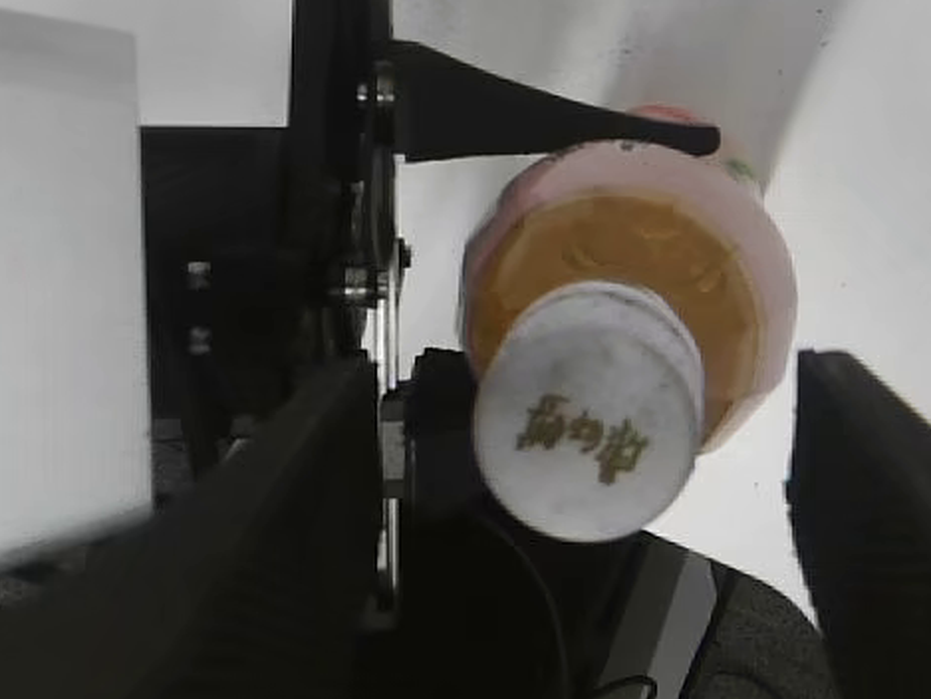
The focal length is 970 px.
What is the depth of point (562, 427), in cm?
12.4
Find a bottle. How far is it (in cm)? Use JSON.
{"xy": [687, 340], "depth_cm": 13.1}
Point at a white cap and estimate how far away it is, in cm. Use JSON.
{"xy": [590, 390], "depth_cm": 12.3}
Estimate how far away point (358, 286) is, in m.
0.186
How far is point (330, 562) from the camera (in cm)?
9.9
